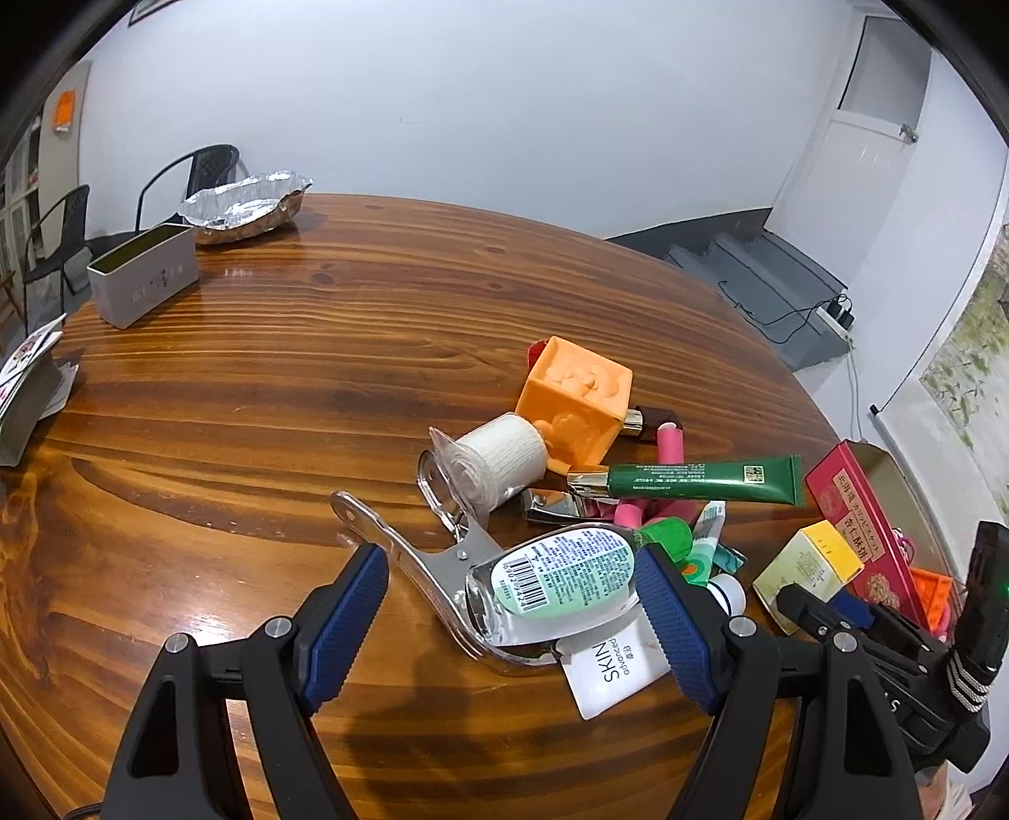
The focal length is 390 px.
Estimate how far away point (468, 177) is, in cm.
143.8
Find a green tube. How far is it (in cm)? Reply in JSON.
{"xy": [694, 481], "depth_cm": 17.2}
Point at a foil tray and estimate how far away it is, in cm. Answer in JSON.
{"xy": [243, 205], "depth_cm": 39.7}
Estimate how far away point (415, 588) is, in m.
0.159
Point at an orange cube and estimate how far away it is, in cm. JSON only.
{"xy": [577, 395], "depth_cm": 19.5}
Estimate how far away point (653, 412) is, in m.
0.262
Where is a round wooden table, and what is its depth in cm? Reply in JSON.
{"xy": [265, 392], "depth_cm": 20.8}
